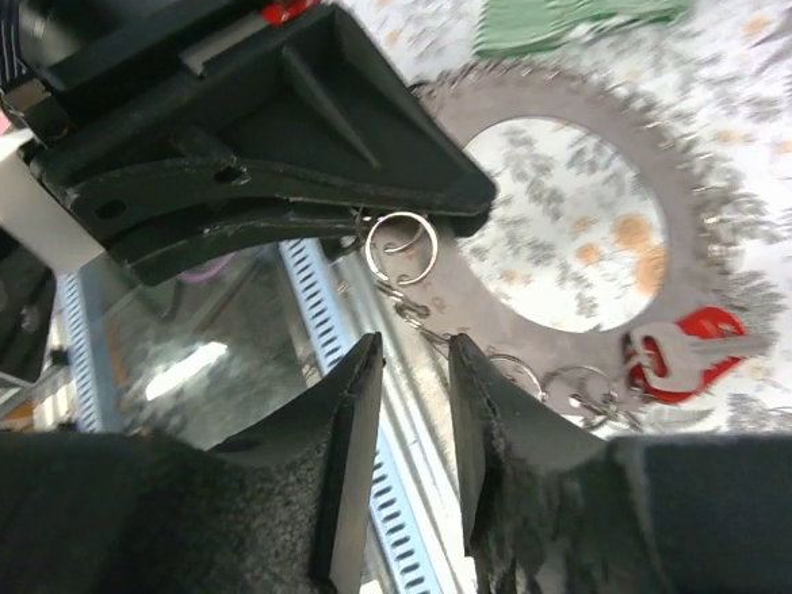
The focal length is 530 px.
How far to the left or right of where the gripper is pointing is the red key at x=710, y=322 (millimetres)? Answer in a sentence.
The lateral offset of the red key at x=710, y=322 from the gripper fingertips is 97 millimetres to the right.
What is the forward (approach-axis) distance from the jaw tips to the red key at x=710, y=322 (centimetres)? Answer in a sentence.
The remaining forward travel before the fingers are even with the red key at x=710, y=322 is 1.9 centimetres.
